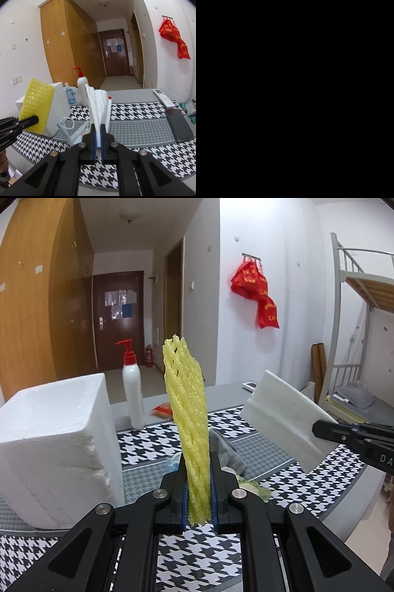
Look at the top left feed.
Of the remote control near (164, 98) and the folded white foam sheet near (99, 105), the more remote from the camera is the remote control.
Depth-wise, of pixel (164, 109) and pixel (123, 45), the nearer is pixel (164, 109).
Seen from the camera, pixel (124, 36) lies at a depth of 300.0 centimeters.
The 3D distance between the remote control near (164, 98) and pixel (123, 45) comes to 361.1 centimeters.
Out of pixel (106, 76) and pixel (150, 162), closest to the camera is pixel (150, 162).
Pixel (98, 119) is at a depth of 11.4 centimeters.
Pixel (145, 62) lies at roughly 164.7 centimeters from the camera.
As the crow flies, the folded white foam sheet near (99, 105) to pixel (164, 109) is 34.1 centimeters.
